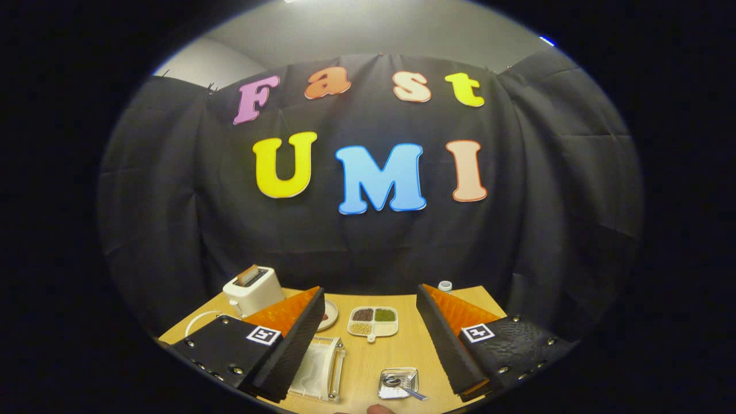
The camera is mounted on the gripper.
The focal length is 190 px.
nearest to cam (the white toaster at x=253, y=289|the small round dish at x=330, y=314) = white toaster
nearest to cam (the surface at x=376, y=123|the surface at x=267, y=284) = surface at x=267, y=284
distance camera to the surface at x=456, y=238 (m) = 0.72
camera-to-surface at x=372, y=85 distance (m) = 0.63
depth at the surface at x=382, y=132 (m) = 0.66
